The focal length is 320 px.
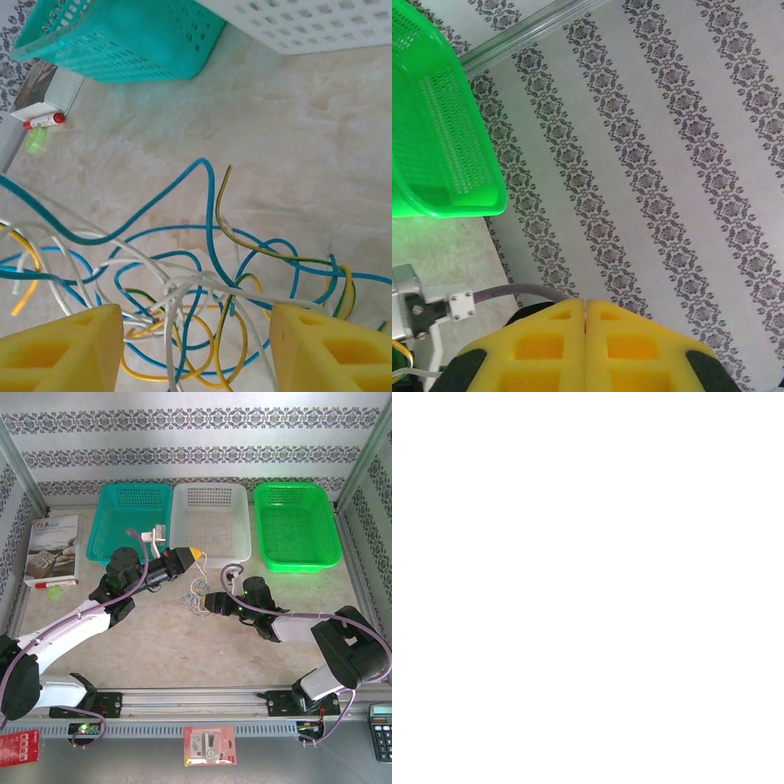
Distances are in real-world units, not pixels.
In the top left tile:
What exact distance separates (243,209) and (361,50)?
11.5 cm

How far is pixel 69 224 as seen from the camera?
1.114 feet

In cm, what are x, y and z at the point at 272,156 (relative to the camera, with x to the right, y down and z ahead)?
(4.7, -2.4, 19.9)

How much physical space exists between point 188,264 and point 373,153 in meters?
0.125

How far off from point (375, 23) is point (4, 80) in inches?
26.02

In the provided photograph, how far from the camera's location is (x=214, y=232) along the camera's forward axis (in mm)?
205

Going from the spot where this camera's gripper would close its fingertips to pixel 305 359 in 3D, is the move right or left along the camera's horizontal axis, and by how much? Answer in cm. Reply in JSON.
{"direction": "right", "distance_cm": 2.3}

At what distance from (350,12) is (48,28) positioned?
361 mm

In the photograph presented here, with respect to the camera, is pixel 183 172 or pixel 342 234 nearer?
pixel 342 234

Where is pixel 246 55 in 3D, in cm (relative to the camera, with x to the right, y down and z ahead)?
(4.0, -11.0, 25.4)

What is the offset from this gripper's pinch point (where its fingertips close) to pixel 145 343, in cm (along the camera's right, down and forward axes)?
(-3.3, 6.0, 11.3)

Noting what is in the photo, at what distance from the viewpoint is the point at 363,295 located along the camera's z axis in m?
0.137

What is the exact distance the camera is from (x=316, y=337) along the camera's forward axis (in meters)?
0.070

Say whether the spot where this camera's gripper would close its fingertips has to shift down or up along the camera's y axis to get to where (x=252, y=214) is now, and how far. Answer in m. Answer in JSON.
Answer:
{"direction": "up", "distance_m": 0.025}

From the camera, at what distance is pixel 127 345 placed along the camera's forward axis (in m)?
0.216

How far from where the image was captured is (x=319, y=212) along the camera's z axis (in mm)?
164

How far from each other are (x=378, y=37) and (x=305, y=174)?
0.078 meters

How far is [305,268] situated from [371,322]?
3.7 centimetres

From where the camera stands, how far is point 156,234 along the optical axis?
0.795 ft

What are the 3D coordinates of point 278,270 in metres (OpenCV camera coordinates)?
(0.043, 0.039, 0.167)

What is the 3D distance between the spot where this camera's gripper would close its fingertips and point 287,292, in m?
0.081

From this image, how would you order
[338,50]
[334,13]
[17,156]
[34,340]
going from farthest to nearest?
1. [17,156]
2. [338,50]
3. [334,13]
4. [34,340]

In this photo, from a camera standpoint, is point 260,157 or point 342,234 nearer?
point 342,234

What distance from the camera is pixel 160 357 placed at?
19.5 centimetres

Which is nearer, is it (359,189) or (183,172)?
(359,189)

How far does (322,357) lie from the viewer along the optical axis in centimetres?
6.2

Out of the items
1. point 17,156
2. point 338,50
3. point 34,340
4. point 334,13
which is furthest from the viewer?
point 17,156
